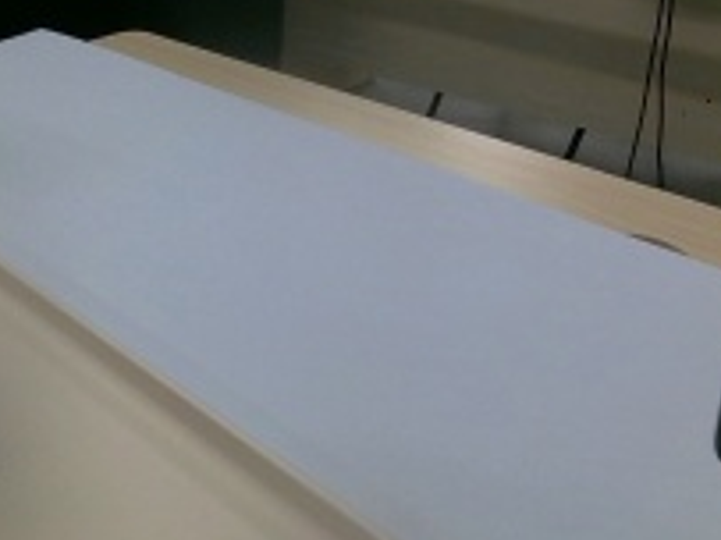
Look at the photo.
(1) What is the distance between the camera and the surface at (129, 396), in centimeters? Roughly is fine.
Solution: 28
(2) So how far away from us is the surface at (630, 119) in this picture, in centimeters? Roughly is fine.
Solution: 148
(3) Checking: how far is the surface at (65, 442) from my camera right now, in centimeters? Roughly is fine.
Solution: 26
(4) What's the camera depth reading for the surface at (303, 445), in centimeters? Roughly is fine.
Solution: 27
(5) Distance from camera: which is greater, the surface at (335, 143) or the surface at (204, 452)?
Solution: surface at (335, 143)
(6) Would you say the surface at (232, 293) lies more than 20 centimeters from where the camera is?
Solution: Yes
